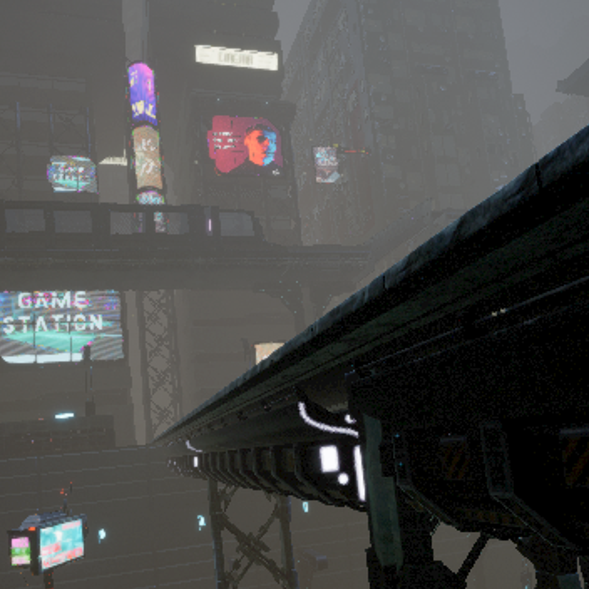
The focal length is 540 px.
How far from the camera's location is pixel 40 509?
27489 mm

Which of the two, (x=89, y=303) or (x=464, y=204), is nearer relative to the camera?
(x=89, y=303)

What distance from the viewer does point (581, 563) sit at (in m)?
6.62

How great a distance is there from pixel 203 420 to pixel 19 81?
43.7 metres

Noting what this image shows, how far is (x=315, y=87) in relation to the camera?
68.1 metres

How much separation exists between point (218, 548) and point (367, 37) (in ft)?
172

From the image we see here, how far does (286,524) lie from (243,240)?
71.8 ft

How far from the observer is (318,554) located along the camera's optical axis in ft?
92.7

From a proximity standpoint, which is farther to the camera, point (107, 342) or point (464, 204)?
point (464, 204)

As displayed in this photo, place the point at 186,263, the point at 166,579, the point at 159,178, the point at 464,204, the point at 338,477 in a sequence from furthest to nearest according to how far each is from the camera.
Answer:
the point at 464,204 > the point at 159,178 > the point at 186,263 > the point at 166,579 > the point at 338,477

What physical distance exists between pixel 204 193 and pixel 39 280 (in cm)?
1675

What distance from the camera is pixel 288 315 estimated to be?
159 feet

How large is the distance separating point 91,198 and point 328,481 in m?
40.4

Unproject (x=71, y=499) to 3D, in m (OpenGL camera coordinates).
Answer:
(-12.57, -11.48, -27.77)

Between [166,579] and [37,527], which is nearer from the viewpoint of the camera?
[37,527]

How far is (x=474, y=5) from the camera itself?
214 feet

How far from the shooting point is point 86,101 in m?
48.1

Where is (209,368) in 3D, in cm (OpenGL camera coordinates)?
(-706, -631, -4331)

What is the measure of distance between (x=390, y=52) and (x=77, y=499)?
5196 centimetres

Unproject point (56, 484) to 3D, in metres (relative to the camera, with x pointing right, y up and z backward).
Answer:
(-13.38, -10.61, -27.78)

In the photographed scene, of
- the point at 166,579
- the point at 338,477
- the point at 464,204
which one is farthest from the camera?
the point at 464,204

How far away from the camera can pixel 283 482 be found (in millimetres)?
8843

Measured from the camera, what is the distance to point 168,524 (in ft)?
95.5
